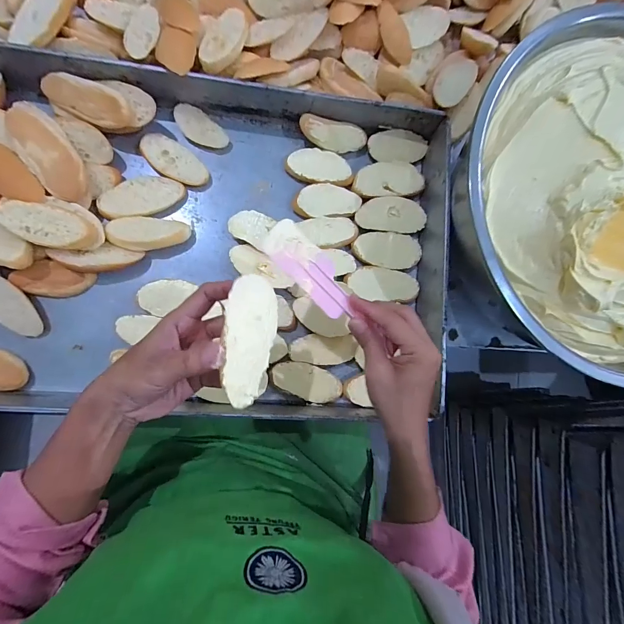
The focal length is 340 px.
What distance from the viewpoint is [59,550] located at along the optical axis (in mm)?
263

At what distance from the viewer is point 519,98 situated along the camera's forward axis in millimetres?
345

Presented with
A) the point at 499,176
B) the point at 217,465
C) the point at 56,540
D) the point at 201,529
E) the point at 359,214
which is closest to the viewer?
the point at 201,529

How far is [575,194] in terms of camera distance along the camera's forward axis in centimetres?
30.3

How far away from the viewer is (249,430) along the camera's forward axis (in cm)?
45.5

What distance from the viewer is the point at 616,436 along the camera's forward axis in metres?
0.465

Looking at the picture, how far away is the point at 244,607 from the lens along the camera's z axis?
173mm

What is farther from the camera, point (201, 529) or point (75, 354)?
point (75, 354)

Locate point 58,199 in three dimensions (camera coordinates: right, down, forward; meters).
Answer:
(-0.276, -0.123, 0.371)

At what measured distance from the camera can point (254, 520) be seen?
0.245 metres

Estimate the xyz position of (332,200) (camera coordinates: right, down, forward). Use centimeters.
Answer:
(2.5, -14.0, 42.5)

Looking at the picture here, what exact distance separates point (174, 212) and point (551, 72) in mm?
434

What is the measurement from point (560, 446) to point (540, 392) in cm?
51.2

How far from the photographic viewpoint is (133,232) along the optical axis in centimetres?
39.1

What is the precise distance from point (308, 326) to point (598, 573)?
549 mm

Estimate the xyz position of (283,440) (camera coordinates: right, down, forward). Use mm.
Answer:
(-38, 173, 457)

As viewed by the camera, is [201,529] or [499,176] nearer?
[201,529]

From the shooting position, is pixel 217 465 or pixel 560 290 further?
pixel 217 465

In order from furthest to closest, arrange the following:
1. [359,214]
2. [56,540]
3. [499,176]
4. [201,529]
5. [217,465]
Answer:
[359,214], [217,465], [499,176], [56,540], [201,529]

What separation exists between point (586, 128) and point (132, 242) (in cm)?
47.3

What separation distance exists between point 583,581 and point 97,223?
0.826 metres

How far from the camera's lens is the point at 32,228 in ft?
1.138

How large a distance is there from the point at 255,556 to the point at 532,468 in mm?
600
